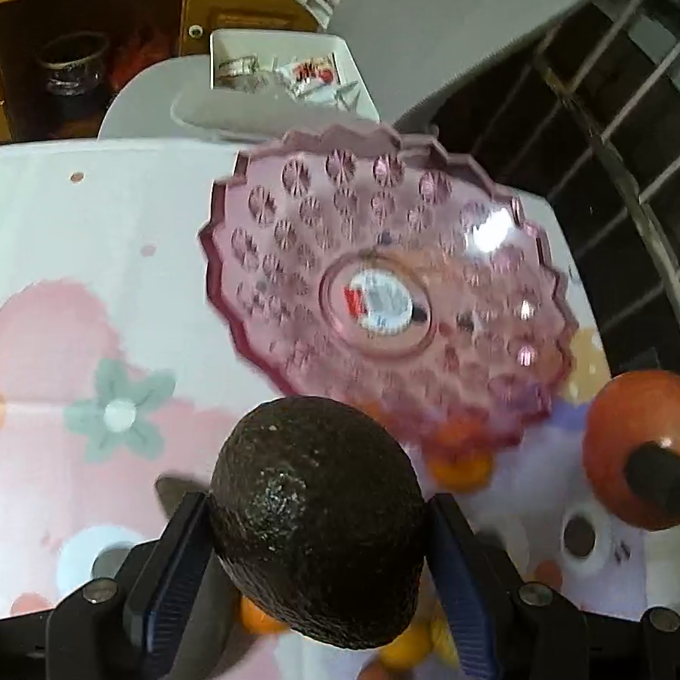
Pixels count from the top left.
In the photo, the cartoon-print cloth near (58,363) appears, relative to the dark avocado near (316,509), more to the left.
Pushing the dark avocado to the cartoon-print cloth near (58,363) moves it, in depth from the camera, farther
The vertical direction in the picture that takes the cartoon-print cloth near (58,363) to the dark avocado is down.
